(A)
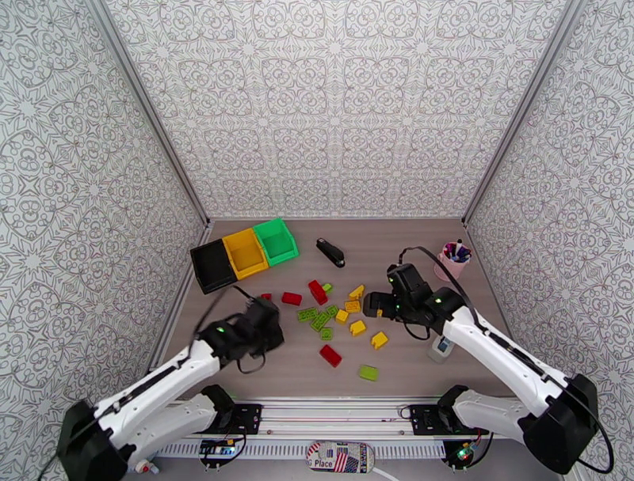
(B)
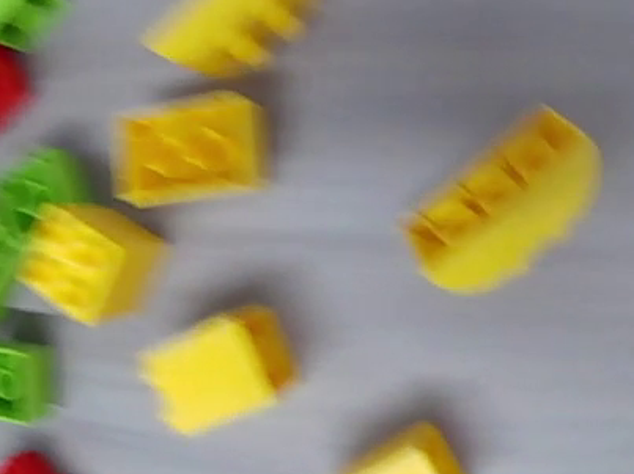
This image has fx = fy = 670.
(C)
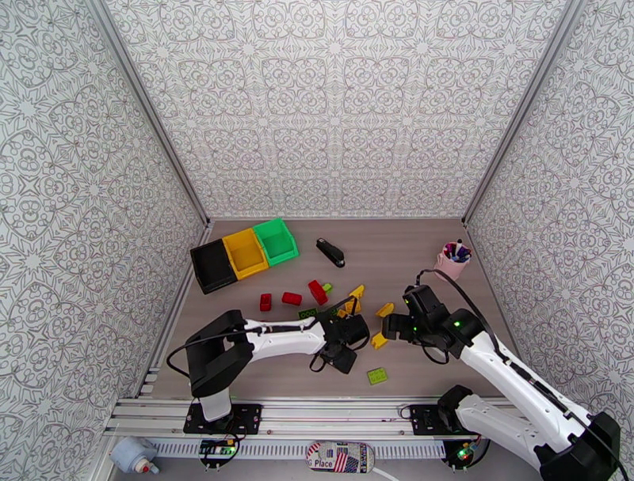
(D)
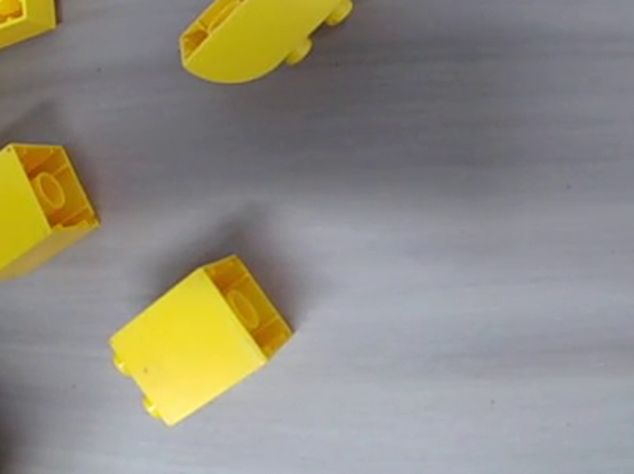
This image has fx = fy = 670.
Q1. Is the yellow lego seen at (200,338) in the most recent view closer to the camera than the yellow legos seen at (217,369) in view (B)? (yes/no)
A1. yes

